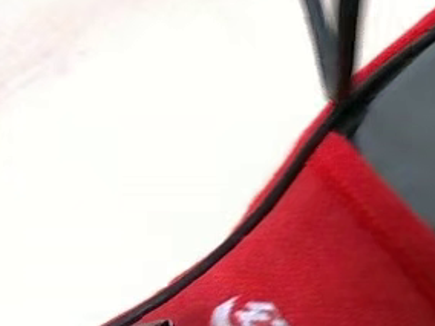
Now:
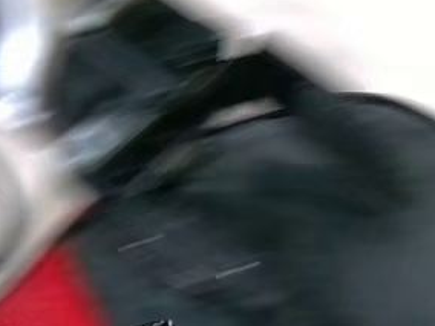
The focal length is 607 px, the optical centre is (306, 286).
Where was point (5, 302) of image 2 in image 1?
[314, 187]
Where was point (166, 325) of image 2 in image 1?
on the gripper
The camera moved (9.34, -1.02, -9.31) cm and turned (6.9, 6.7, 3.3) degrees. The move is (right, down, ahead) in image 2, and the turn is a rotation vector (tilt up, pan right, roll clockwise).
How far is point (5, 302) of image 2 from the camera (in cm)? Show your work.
Same point in image 1: (314, 187)
Lens distortion: small
Without the rotation = (314, 187) rotated by (-6.9, -6.7, -3.3) degrees = (239, 262)
Shift in x = 239 - 5 = 234 px
Pixels from centre = 239 - 306 = -67 px
Depth = (focal length * move right - pixels from centre * move ahead) / shift = (607 * 9.34 - (-67) * (-9.31)) / 234 = (5669.38 - 623.77) / 234 = 5045.61 / 234 = 21.6 cm
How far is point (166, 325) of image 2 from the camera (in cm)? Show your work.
Same point in image 1: it moves with the camera, so can't triangulate
Estimated depth: about 10.4 cm
